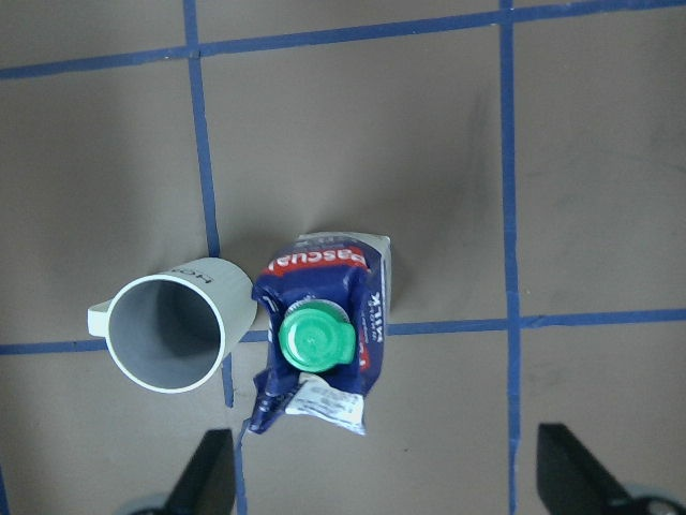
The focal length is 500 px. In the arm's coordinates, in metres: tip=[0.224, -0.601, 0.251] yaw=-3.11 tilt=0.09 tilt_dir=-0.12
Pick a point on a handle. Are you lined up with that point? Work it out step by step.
Handle: pixel (99, 319)
Going straight down, the gripper lands at: (385, 356)
Gap right in the picture ~ -0.201 m
Gap up in the picture ~ 0.001 m
Picture right, in the arm's axes = (cos(yaw), sin(yaw)) = (cos(-3.11), sin(-3.11)) = (-1.000, -0.032)
Picture up, in the arm's axes = (-sin(yaw), cos(yaw)) = (0.032, -1.000)
Move = gap right * picture right + gap up * picture up = -0.201 * (-1.000, -0.032) + 0.001 * (0.032, -1.000) = (0.201, 0.005) m
Goal = tip + move = (0.224, -0.601) + (0.201, 0.005) = (0.425, -0.596) m
Length of the move = sqrt(0.201**2 + 0.005**2) = 0.201 m
Lined up (within 0.02 m)? 0.201 >= 0.02, so no
